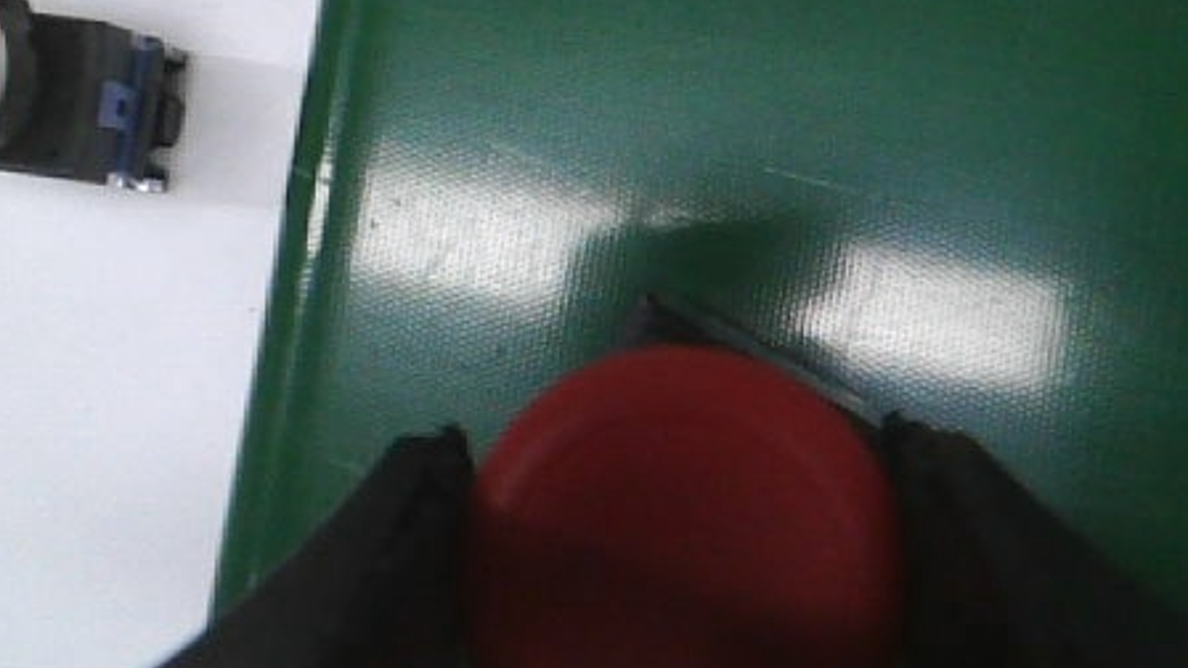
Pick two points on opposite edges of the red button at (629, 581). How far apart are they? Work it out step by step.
True size ≈ 3.7 cm
Opposite edges: (468, 581), (900, 581)
Apparent size = 900 − 468 = 432 px
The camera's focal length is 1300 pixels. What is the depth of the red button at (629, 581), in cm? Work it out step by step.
Distance from the camera = focal length × true size / apparent size = 1300 × 3.7 / 432 = 11.1 cm
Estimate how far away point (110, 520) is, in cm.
26.0
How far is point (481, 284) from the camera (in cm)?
18.9
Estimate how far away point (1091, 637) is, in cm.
8.2
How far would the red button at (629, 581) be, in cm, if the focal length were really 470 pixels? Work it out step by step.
Distance from the camera = focal length × true size / apparent size = 470 × 3.7 / 432 = 4.0 cm
